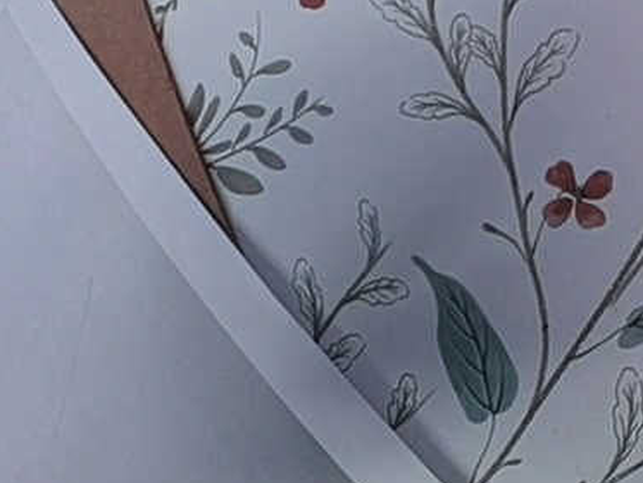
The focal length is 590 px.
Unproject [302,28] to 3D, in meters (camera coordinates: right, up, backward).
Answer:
(-0.005, 0.049, -0.130)

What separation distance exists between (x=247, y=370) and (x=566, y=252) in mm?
75

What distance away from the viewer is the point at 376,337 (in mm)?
120

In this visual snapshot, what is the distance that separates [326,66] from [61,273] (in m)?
0.099

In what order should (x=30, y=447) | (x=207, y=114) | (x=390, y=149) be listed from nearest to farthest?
(x=390, y=149) → (x=207, y=114) → (x=30, y=447)

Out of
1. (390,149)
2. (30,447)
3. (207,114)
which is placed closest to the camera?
(390,149)

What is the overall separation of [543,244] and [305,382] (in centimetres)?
5.9

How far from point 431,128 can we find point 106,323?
0.331ft

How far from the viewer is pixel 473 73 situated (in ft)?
0.368

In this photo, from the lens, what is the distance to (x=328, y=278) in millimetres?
125

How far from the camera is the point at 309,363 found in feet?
0.414

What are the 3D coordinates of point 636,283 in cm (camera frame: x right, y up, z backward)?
(5.8, -0.8, -9.7)

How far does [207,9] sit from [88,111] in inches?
1.86

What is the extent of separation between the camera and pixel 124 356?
0.494ft

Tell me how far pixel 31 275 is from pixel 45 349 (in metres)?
0.023

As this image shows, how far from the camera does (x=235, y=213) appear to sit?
136 mm

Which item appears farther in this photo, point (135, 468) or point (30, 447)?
point (30, 447)

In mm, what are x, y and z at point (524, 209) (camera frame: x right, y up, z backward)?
(39, 6, -107)

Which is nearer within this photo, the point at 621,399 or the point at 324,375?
the point at 621,399

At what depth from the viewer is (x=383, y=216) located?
0.393ft

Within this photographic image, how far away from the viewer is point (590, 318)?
10.1 cm

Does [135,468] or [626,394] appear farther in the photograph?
[135,468]

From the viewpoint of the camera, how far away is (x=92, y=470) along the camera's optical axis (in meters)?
0.157
